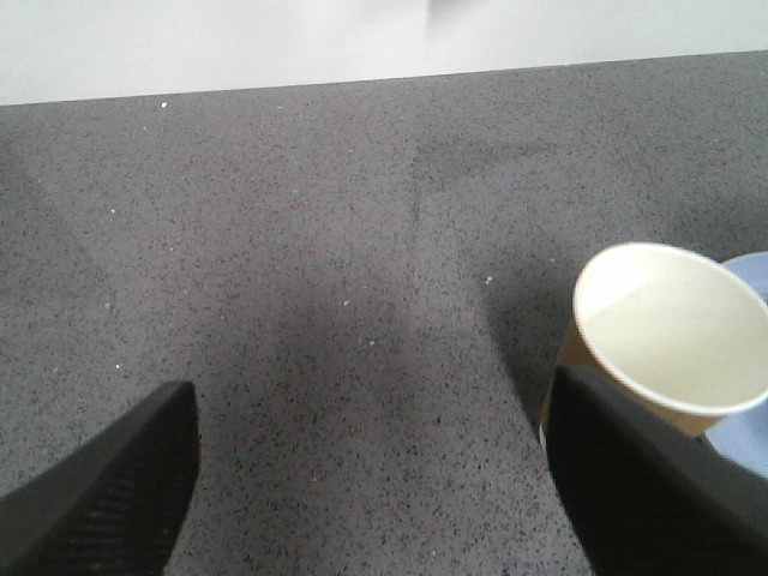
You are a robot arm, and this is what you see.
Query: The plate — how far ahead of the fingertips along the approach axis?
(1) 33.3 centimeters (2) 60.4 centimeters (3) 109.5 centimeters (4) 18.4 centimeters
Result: 4
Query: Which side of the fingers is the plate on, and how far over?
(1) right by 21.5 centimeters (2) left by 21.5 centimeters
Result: 1
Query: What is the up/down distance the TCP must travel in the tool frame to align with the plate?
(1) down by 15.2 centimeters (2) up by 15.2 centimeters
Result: 1
